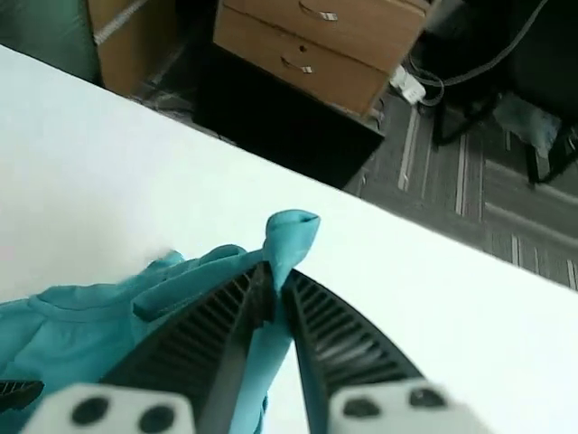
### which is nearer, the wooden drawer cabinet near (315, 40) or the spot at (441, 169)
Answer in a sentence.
Of the wooden drawer cabinet near (315, 40) and the spot at (441, 169), the one in front from the camera's view is the wooden drawer cabinet near (315, 40).

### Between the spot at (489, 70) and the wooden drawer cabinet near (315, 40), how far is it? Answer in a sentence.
The direct distance between the wooden drawer cabinet near (315, 40) and the spot at (489, 70) works out to 838 mm.

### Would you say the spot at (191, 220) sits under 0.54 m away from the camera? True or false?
True

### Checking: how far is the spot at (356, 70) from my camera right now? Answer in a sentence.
From the viewpoint of this photo, the spot at (356, 70) is 1260 mm away.

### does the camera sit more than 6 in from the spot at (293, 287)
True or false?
False

